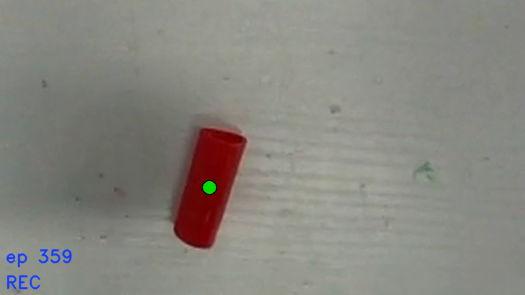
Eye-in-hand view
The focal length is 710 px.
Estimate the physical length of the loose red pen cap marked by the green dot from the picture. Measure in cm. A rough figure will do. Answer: 3 cm.
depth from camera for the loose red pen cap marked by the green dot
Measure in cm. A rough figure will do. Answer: 18 cm.
